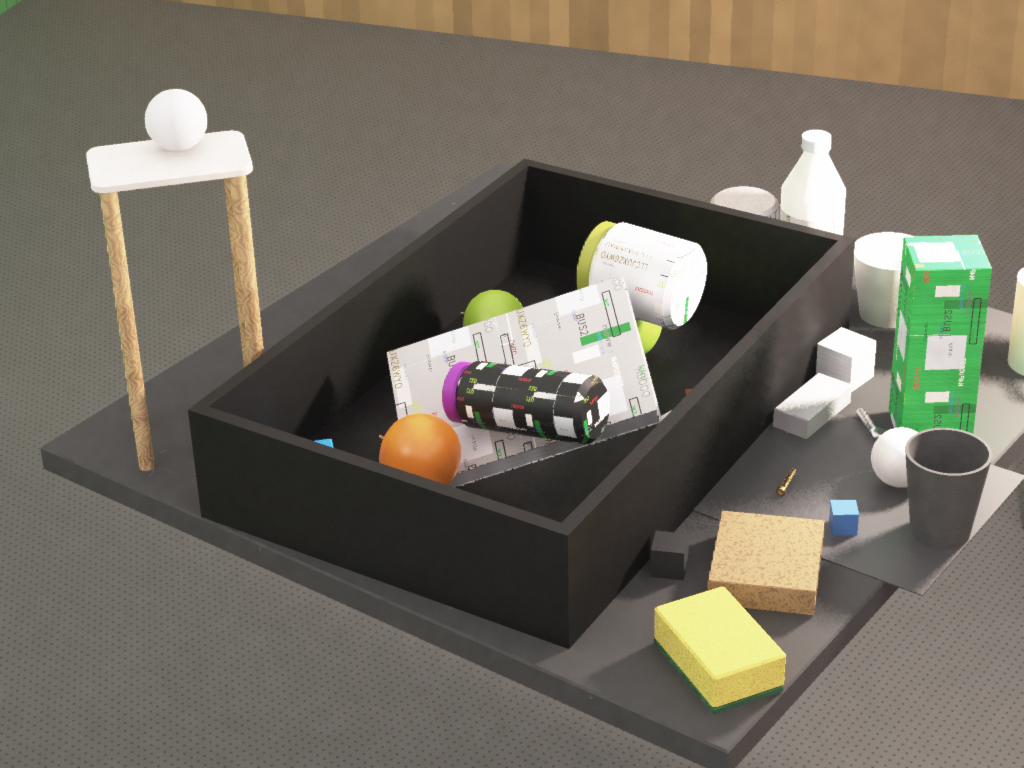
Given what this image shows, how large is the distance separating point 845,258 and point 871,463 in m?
0.245

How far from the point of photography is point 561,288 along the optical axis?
7.567ft

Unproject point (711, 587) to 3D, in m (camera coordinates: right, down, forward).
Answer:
(0.174, 0.178, 1.808)

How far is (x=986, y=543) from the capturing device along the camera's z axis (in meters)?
3.334

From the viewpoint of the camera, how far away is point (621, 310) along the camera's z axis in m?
1.991

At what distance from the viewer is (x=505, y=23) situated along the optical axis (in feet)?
16.901

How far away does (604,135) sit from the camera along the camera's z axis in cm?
468.3

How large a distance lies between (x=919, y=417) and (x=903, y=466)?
92 millimetres

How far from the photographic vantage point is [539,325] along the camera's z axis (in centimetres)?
201.0

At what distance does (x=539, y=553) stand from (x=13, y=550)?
1.849m

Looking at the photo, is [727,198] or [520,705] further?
[520,705]

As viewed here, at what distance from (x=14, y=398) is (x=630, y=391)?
2110 mm

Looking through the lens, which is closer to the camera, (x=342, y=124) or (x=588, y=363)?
(x=588, y=363)

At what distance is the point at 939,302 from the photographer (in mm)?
1938

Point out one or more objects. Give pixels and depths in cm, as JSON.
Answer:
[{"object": "jar", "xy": [526, 401], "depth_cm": 187.9}]

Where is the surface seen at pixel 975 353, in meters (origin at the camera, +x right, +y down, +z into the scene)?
(0.441, -0.029, 1.967)

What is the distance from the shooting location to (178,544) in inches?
133.22

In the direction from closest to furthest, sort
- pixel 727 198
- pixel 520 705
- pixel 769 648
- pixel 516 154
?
pixel 769 648 < pixel 727 198 < pixel 520 705 < pixel 516 154
